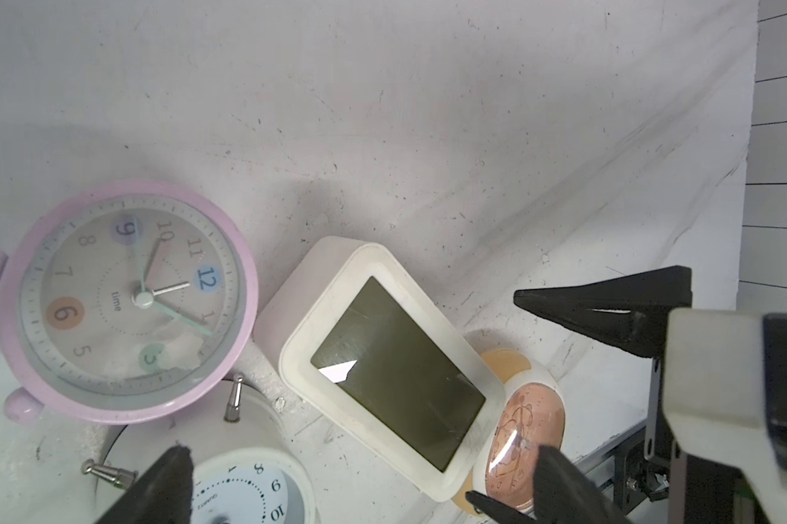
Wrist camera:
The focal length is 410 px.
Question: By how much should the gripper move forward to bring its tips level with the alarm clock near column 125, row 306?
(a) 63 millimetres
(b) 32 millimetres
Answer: (a)

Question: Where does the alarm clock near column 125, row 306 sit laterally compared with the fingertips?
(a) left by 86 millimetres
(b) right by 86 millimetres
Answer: (a)

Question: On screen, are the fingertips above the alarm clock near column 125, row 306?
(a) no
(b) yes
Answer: (a)

